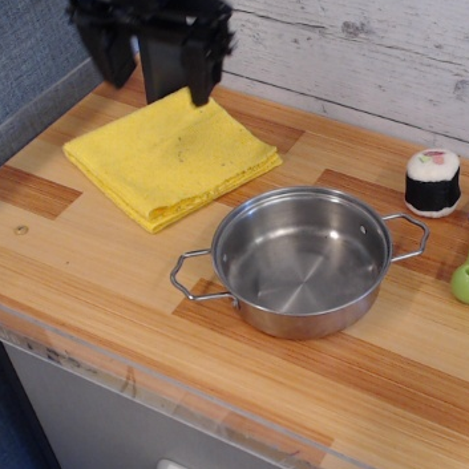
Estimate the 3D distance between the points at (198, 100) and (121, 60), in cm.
5.7
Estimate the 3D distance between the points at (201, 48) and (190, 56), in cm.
1.1
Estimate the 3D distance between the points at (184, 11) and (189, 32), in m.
0.019
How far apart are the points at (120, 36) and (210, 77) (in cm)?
6.8
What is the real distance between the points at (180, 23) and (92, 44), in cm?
5.4
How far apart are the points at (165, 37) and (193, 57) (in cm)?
2.3
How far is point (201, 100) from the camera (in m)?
0.478
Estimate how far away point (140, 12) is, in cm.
43.5
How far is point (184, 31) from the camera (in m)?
0.451
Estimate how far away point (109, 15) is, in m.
0.460
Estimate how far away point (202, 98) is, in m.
0.477
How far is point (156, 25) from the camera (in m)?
0.454
